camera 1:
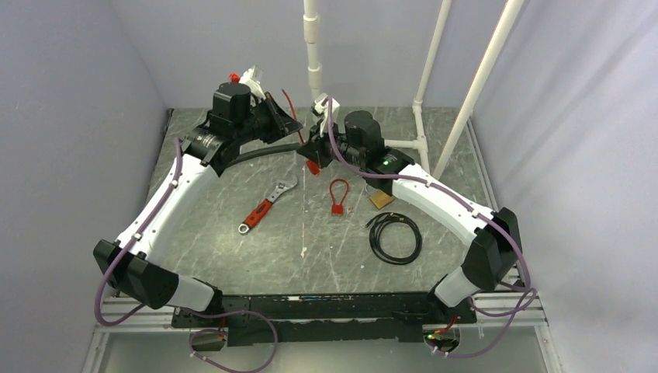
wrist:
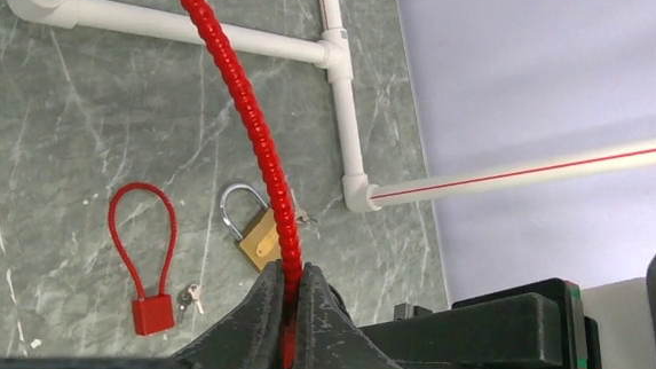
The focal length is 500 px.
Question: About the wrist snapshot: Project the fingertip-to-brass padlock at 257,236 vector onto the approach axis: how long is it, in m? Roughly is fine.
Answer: 0.24 metres ahead.

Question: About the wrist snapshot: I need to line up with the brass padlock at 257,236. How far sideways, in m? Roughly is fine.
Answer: 0.06 metres to the left, approximately.

